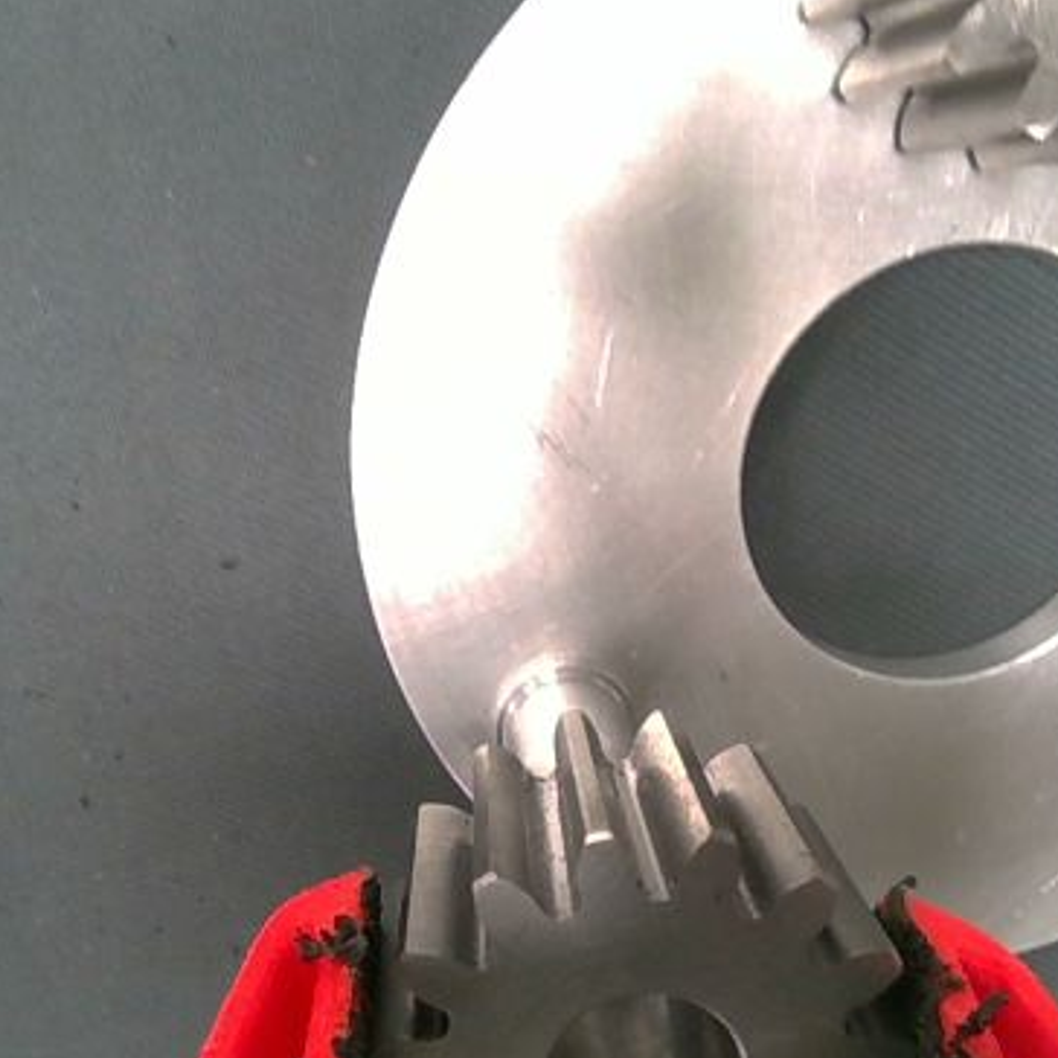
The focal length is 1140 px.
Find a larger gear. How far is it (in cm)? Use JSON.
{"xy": [643, 957], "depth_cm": 8.1}
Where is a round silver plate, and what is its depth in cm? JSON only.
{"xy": [649, 190], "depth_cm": 11.6}
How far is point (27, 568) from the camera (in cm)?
13.2
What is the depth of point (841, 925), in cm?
8.4
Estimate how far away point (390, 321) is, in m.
0.119
